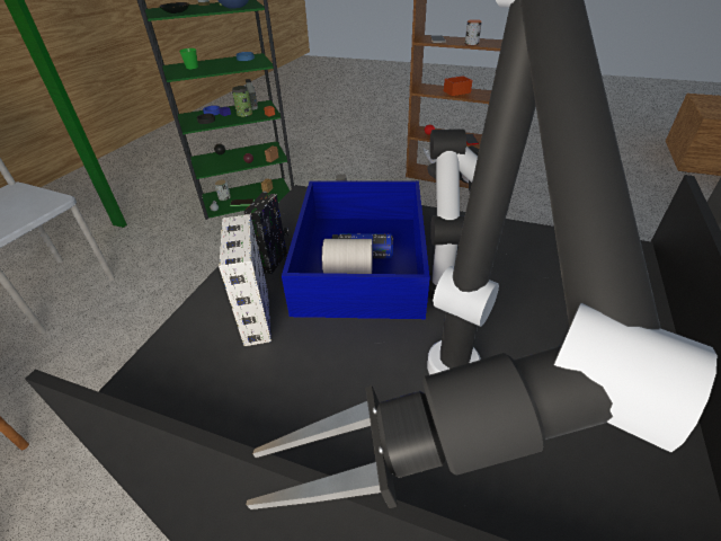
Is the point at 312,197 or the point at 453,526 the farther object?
the point at 312,197

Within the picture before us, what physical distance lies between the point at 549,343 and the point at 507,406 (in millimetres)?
663

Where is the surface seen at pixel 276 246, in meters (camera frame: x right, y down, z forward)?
(-0.208, -0.060, 1.054)

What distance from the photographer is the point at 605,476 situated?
26.11 inches

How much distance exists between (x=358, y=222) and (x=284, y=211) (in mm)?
236

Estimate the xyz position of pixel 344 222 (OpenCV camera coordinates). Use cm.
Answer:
(-4.7, -13.7, 122.0)

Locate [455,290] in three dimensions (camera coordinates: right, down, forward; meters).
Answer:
(0.150, 0.031, 0.671)

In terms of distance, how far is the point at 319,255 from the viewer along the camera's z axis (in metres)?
1.11

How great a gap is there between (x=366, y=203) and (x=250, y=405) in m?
0.64

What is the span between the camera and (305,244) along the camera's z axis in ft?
3.53

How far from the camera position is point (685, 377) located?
0.844 ft

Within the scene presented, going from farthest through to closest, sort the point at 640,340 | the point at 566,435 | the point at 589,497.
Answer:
the point at 566,435 → the point at 589,497 → the point at 640,340

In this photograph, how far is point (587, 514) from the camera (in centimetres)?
62.2

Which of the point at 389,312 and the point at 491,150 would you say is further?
the point at 389,312

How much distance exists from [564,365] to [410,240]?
87.1cm

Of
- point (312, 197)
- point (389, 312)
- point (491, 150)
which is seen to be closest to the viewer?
point (491, 150)

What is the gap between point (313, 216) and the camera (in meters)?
1.19

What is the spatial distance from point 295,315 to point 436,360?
326 mm

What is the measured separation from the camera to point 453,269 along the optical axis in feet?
2.25

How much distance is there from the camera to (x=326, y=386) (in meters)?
0.80

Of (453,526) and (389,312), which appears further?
(389,312)

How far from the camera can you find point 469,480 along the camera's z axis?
2.178ft

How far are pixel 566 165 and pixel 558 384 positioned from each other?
178 millimetres
